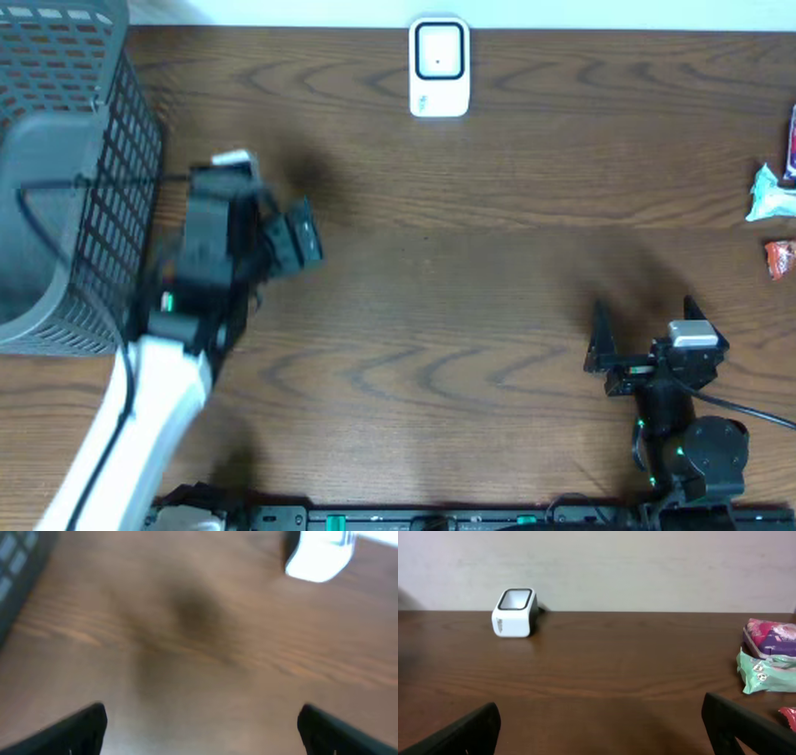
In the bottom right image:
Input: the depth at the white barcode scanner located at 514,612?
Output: 0.457 metres
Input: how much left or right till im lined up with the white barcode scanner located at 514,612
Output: 0.186 metres left
